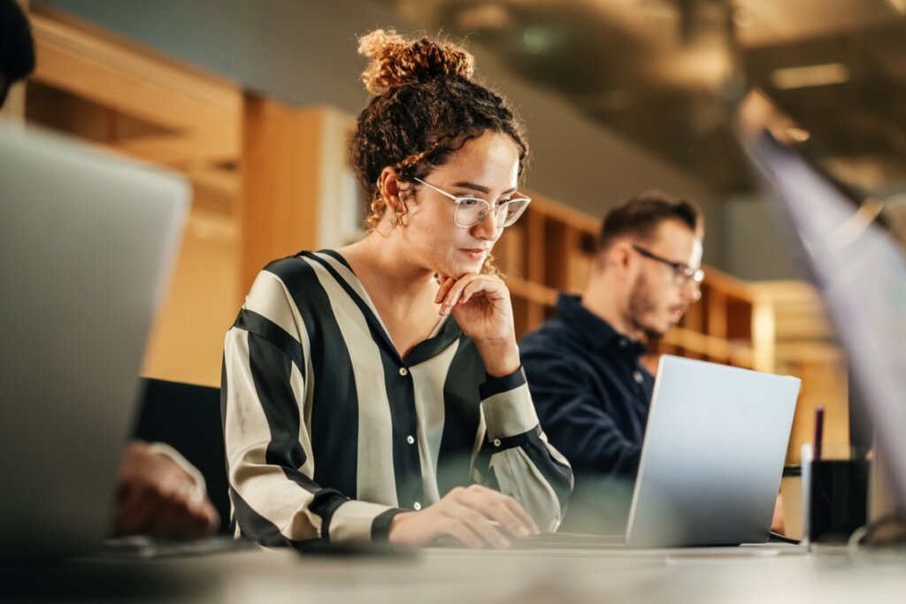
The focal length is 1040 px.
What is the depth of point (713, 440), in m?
1.31
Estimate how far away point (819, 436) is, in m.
1.35
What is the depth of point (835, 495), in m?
1.31
